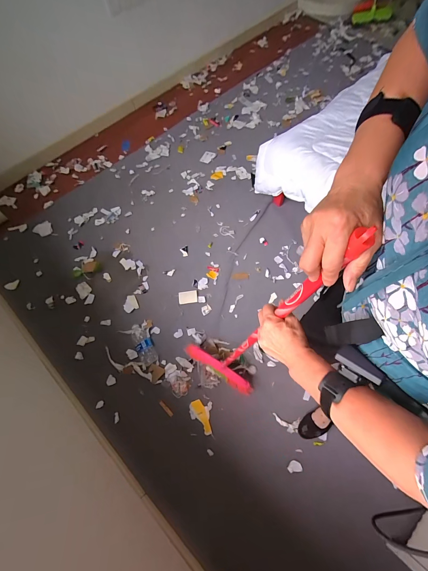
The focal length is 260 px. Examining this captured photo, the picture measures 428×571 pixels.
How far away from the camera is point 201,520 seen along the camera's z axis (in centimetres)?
100.3

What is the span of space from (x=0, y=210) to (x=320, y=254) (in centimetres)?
209.1

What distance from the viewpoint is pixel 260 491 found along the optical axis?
1031mm

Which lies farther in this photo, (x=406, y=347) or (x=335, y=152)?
(x=335, y=152)

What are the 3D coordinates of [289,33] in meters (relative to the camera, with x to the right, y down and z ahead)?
(0.595, -1.919, 2.024)

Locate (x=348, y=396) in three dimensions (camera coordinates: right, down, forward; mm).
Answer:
(178, 145, 317)

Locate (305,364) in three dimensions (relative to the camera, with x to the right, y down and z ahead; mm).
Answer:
(146, 124, 389)

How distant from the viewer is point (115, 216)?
1.67 meters

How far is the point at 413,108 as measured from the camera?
0.27 meters

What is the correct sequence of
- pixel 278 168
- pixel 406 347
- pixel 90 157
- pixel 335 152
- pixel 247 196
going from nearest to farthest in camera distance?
pixel 406 347 → pixel 335 152 → pixel 278 168 → pixel 247 196 → pixel 90 157

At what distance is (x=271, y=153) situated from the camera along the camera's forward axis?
126.8cm

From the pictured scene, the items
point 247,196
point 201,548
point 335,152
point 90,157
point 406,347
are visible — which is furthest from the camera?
point 90,157

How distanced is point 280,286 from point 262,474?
86.4 cm

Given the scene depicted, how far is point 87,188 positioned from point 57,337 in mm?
970

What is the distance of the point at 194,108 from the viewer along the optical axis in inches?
75.03

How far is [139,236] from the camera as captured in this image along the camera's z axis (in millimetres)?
1603

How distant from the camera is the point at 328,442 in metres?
1.04

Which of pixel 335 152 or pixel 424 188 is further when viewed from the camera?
pixel 335 152

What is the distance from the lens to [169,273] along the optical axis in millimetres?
1488

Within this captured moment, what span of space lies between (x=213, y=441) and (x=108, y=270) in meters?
1.03

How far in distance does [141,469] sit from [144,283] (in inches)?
34.07

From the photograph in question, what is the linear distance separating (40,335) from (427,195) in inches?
63.28

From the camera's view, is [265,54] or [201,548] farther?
[265,54]
